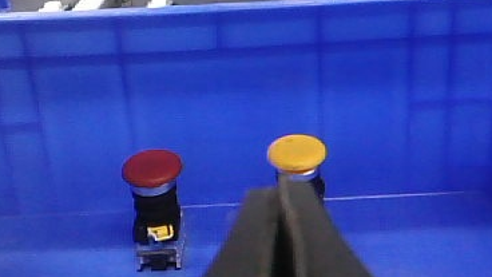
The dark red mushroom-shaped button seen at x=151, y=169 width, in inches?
1.5 in
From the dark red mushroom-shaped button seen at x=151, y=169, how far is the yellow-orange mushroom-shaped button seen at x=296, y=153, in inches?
3.7 in
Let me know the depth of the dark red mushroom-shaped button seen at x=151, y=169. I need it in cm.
42.3 cm
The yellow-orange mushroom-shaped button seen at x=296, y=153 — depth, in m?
0.426 m
